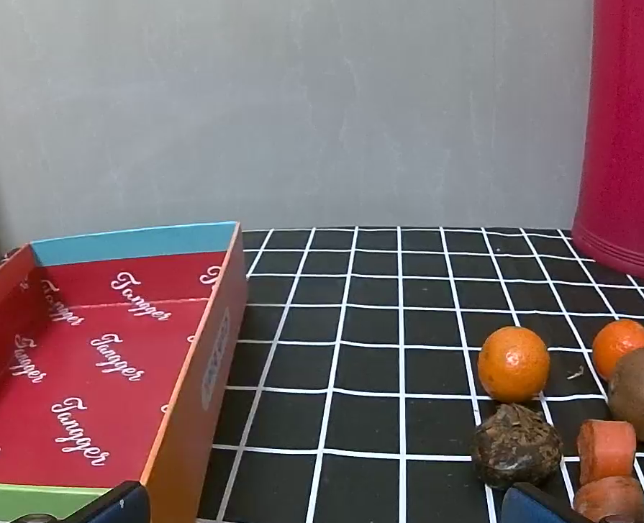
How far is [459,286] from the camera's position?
0.389 m

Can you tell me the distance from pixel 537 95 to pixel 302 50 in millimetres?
221

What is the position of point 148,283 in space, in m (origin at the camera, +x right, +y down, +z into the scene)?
(-0.126, 0.013, 0.377)

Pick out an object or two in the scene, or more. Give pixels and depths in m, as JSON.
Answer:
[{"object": "box", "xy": [62, 379], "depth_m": 0.298}]

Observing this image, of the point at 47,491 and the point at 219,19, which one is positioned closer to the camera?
the point at 47,491

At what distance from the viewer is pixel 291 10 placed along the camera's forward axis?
0.463m

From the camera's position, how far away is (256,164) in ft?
1.721

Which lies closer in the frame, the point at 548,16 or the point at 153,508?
the point at 153,508

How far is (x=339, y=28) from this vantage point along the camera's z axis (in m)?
0.465

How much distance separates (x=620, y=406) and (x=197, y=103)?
1.464 feet

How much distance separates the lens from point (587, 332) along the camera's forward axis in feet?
1.066

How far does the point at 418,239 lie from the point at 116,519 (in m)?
0.398

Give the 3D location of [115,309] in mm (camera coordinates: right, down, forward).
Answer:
(-152, 32, 376)

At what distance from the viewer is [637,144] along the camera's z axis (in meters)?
0.367

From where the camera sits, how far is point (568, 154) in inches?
18.94

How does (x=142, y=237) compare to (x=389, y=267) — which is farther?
(x=389, y=267)

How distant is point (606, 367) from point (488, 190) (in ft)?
0.893

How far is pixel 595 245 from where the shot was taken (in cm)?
42.2
